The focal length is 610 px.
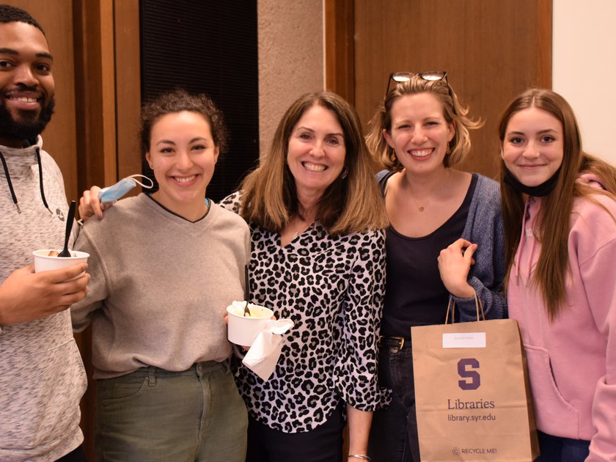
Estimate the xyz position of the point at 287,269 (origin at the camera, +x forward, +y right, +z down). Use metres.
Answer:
(1.85, -0.06, 0.12)

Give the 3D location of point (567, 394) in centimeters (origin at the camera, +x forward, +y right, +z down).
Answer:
(163, 67, 42)

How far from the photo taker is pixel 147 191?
1.78m

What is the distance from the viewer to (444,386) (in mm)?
1740

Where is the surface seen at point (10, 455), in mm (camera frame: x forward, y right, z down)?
(1254, -632, 478)

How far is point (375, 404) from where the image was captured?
1.86 m

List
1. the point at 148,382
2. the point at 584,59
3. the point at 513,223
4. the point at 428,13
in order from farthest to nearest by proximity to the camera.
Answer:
the point at 428,13 → the point at 584,59 → the point at 513,223 → the point at 148,382

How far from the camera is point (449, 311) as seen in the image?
1871 mm

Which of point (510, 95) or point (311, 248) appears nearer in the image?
point (311, 248)

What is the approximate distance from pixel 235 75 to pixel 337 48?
0.79m

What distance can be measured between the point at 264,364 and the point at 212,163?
1.85ft

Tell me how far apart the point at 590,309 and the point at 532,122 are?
1.68ft

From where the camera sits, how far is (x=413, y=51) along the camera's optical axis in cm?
326

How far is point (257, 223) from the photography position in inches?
75.9

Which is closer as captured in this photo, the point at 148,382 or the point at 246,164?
the point at 148,382

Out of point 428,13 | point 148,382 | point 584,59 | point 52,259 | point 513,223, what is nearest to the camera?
point 52,259

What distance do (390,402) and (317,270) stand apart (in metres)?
0.49

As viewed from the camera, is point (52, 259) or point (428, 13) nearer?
point (52, 259)

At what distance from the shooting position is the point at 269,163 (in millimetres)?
2016

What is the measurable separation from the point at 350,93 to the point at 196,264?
216 cm

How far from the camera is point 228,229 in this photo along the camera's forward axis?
1.77 meters

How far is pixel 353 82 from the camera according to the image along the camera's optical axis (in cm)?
354

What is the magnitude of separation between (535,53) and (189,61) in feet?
5.08
